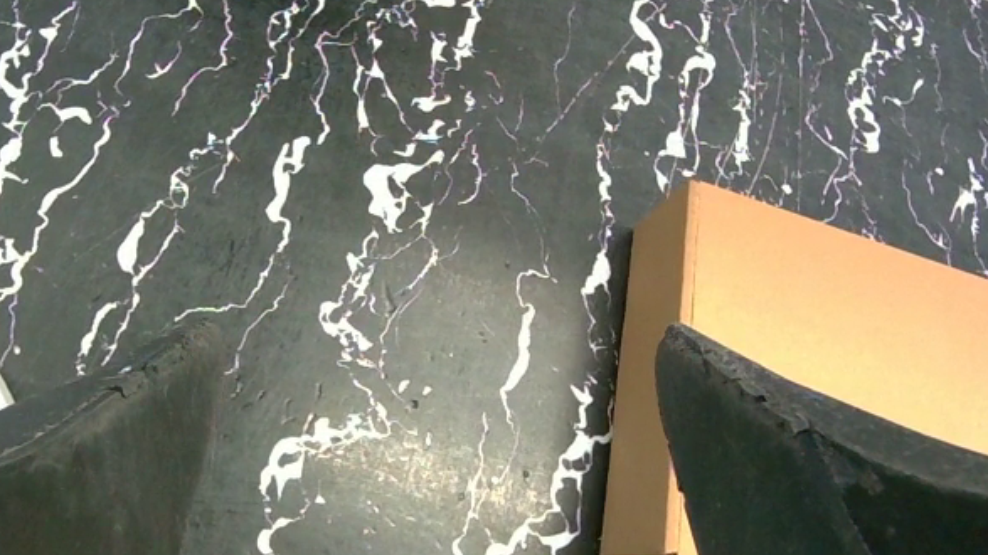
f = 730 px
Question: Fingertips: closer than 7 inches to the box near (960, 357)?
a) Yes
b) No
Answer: b

